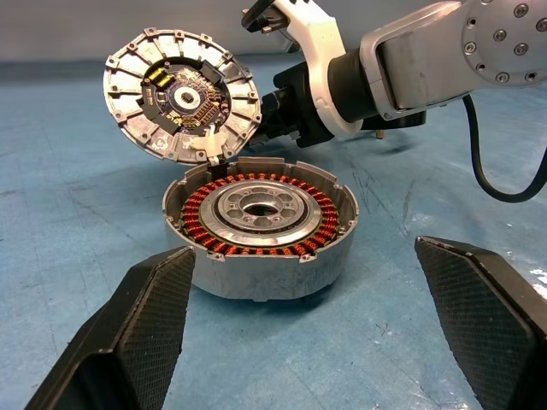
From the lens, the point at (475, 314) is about 7.5 centimeters away.
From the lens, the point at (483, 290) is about 7.2 centimeters away.
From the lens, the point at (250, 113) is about 21.3 centimeters away.
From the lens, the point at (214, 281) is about 14.3 centimeters away.
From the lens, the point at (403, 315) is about 16.1 centimeters away.
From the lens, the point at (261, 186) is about 18.7 centimeters away.
